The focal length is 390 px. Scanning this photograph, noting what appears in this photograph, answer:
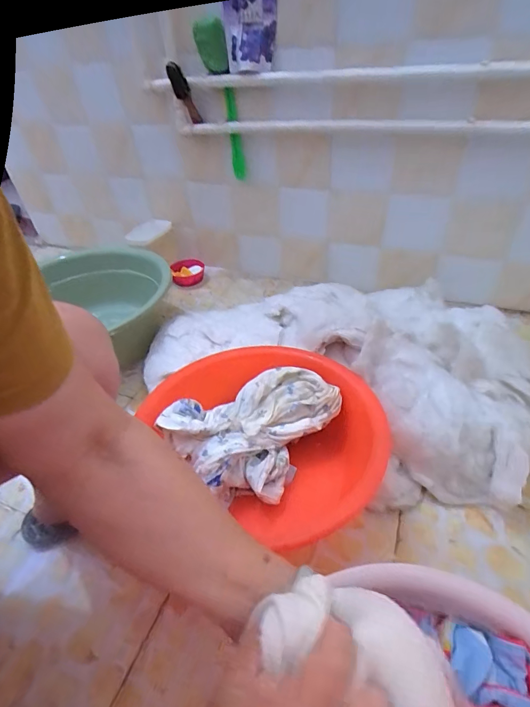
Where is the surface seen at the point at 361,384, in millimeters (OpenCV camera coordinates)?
(166, 53, 663)

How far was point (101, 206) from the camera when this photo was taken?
1.26 meters

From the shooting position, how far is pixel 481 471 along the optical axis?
2.098 ft

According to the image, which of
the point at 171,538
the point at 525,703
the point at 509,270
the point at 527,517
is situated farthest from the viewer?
the point at 509,270

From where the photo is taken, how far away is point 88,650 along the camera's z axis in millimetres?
534

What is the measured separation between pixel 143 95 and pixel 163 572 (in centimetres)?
110.3

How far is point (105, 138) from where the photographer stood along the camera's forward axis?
44.33 inches

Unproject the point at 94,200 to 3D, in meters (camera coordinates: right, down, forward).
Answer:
(-0.552, -0.497, 1.253)

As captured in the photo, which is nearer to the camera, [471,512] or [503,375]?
[471,512]

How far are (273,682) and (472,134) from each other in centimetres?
102.5

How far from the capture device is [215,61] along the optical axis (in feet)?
2.80

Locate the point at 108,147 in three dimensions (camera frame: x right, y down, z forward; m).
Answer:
(-0.461, -0.606, 1.140)

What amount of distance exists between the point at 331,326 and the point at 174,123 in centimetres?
68.3

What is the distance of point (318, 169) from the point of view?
42.48 inches

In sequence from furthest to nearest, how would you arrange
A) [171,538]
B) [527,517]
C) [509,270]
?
[509,270]
[527,517]
[171,538]

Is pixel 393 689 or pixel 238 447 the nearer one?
pixel 393 689

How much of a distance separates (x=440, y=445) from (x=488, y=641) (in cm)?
27.4

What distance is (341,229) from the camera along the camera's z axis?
4.400 feet

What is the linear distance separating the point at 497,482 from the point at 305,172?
0.93 m

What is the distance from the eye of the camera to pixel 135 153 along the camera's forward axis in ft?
3.67

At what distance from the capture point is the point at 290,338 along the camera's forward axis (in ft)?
2.67

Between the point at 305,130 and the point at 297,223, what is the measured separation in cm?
47.3
